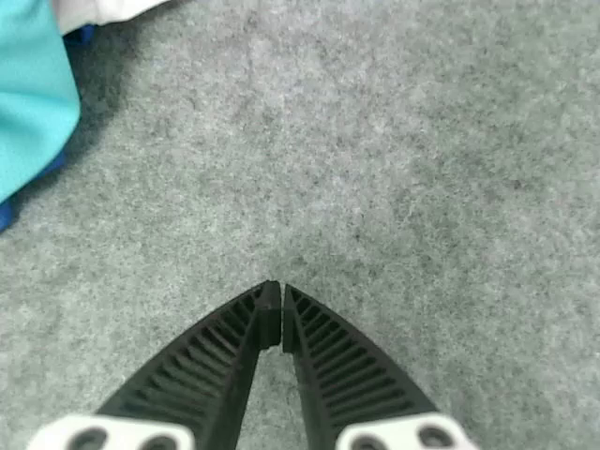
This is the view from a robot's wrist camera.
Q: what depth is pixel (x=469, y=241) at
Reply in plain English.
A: Roughly 5.5in from the viewpoint.
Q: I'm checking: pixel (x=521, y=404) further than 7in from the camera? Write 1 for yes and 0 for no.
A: 0
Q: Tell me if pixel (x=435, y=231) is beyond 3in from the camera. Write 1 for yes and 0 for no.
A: 1
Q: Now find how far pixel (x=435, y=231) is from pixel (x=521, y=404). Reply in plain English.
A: Roughly 2.3in in a straight line.
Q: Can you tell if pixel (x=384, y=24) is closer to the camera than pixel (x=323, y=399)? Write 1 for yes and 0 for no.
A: 0
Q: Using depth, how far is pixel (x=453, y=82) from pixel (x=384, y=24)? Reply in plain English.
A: It comes to 1.2in.
